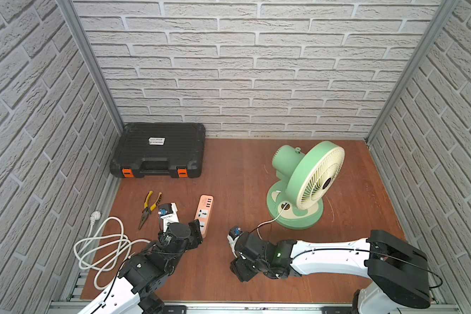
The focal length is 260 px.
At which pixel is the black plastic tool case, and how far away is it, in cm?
(148, 148), 109.5 cm
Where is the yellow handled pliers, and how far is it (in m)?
(145, 215), 0.962 m
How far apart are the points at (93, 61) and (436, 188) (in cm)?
128.2
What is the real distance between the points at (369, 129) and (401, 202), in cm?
36.5
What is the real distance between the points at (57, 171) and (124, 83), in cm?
44.4
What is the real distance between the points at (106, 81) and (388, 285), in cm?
110.8
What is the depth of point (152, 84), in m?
1.051
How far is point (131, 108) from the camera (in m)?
1.138
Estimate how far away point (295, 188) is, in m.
0.739
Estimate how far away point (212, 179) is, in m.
1.080
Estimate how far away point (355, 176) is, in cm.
109.6
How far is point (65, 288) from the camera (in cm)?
85.1
